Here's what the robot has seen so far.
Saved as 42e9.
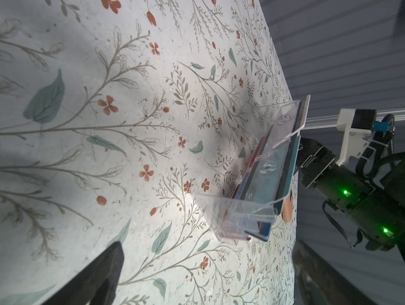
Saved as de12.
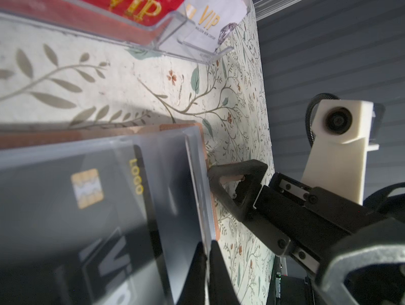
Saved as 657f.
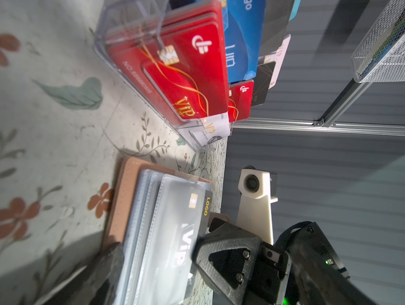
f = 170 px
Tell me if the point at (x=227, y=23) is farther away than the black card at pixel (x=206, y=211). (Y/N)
N
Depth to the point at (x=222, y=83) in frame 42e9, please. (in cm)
about 27.2 cm
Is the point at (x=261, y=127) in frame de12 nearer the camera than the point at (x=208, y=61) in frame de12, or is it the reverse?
the point at (x=208, y=61) in frame de12
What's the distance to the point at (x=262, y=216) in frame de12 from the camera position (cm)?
about 17.4 cm
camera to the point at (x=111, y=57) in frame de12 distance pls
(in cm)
about 8.9 cm
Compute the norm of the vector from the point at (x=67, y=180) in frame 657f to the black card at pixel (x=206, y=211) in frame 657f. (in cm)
about 11.8 cm
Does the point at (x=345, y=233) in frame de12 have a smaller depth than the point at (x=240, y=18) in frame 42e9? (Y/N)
Y
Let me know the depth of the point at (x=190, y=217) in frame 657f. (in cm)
about 14.2 cm
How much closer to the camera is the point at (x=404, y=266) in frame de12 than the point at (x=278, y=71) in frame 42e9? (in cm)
44.9 cm
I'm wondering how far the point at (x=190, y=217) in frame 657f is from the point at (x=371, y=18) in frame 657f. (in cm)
about 60.8 cm
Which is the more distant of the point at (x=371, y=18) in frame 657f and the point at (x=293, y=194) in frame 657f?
the point at (x=293, y=194) in frame 657f
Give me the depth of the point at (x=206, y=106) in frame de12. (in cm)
about 18.1 cm
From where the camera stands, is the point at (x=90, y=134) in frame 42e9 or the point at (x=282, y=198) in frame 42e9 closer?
the point at (x=90, y=134) in frame 42e9
